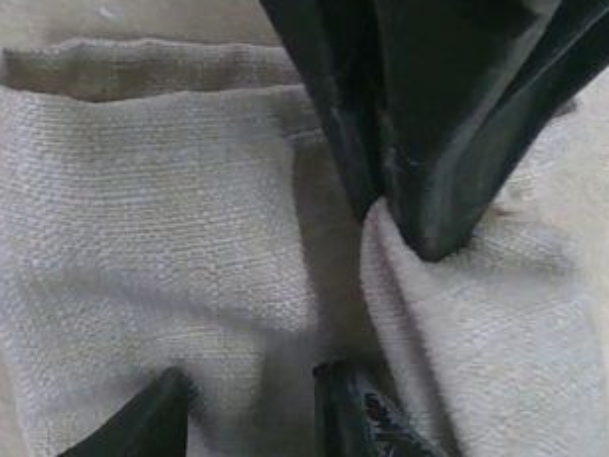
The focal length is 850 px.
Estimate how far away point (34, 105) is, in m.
0.125
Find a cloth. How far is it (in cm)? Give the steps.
Position in the image: (173, 248)
Opposite edges: (17, 405), (586, 310)
Size in the image = sqrt((586 - 17)^2 + (405 - 310)^2) = 577 px
Physical size: about 9.4 cm
Distance from the camera = focal length * physical size / size in the image = 850 * 9.4 / 577 = 13.8 cm
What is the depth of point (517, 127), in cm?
11.7
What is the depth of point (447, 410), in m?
0.125
